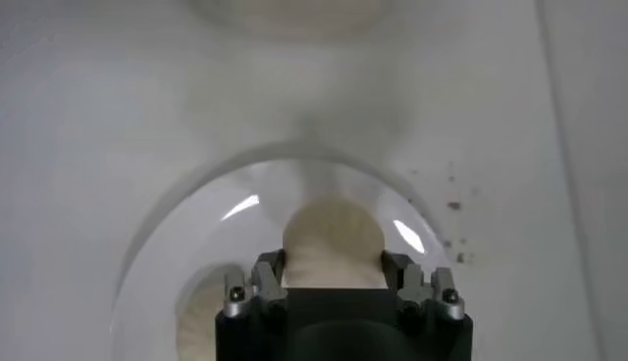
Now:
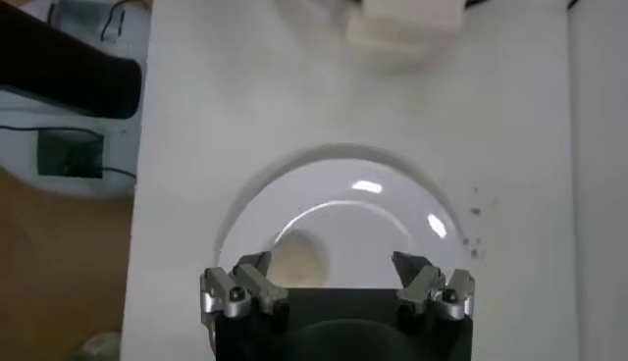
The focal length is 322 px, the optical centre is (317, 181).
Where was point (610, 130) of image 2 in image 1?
[600, 87]
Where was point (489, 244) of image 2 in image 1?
[476, 244]
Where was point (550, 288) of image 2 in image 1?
[556, 287]
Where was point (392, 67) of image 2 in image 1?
[328, 38]
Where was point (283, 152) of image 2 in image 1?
[198, 161]
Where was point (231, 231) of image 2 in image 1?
[131, 277]
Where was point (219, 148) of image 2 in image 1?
[110, 166]
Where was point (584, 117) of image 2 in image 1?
[565, 76]
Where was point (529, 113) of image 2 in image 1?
[501, 78]
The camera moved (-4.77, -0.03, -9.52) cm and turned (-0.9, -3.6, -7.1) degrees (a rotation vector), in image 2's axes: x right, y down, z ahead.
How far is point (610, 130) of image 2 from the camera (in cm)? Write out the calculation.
Same point in image 1: (600, 87)
Lens distortion: small
With the camera's turn undone = (600, 87) rotated by (0.9, 3.6, 7.1) degrees = (650, 115)
Parallax in x = 650 - 610 = 40 px
Pixels from centre = 650 - 317 = 333 px
Depth = (focal length × move right - pixels from centre × move ahead) / parallax = (322 × (-4.77) - 333 × (-9.52)) / 40 = (-1535.94 - (-3170.16)) / 40 = 1634.22 / 40 = 40.9 cm
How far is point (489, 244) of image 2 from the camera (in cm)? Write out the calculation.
Same point in image 1: (476, 244)
Lens distortion: small
With the camera's turn undone = (476, 244) rotated by (0.9, 3.6, 7.1) degrees = (492, 262)
Parallax in y = 262 - 244 = 18 px
Pixels from centre = 262 - 181 = 81 px
Depth = (focal length × move down - pixels from centre × move ahead) / parallax = (322 × (-0.03) - 81 × (-9.52)) / 18 = (-9.66 - (-771.12)) / 18 = 761.46 / 18 = 42.3 cm
